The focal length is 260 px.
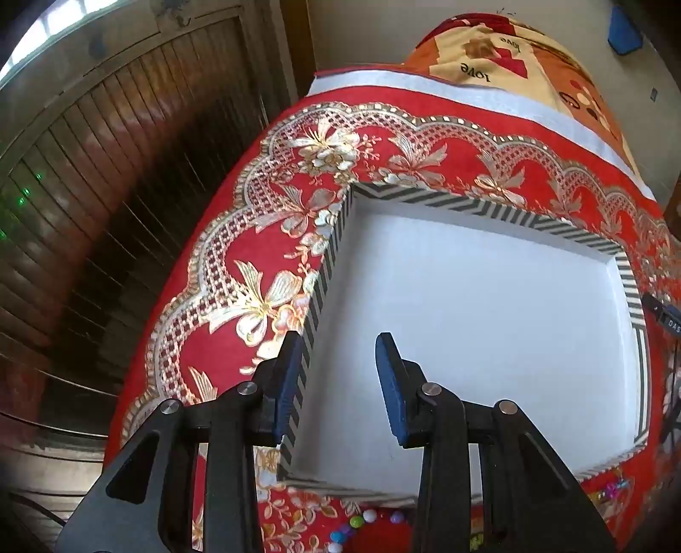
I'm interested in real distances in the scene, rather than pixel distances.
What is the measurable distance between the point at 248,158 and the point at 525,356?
0.368 meters

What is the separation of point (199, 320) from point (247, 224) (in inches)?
4.12

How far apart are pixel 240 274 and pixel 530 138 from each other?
0.393m

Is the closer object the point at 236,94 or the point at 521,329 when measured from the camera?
the point at 521,329

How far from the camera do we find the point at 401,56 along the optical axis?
47.1 centimetres

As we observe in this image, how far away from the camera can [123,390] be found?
0.556 ft

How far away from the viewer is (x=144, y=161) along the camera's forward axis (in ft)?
0.857

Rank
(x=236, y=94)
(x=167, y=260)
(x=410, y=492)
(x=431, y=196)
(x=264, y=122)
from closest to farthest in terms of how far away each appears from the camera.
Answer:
(x=410, y=492)
(x=431, y=196)
(x=167, y=260)
(x=236, y=94)
(x=264, y=122)

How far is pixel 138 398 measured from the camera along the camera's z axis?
6.56 inches

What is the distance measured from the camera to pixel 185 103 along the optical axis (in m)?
0.291

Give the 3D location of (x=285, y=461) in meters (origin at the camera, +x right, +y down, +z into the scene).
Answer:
(-0.029, 0.102, 0.119)

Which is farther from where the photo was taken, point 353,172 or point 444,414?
point 353,172

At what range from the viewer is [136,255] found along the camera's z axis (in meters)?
0.291

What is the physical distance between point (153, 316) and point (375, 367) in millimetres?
206

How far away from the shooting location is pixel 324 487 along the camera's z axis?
11.4 centimetres

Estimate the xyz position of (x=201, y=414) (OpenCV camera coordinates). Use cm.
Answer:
(-4.4, 4.4, 6.8)

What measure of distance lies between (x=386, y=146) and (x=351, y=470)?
0.320 metres

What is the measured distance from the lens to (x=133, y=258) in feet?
0.934

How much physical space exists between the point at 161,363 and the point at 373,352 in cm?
17.8

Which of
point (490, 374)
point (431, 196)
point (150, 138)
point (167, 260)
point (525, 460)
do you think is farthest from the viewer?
point (167, 260)

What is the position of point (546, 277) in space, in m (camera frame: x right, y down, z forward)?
(0.198, -0.001, 0.190)

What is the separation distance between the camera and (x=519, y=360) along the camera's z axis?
0.527 feet

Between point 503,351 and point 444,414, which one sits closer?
point 444,414
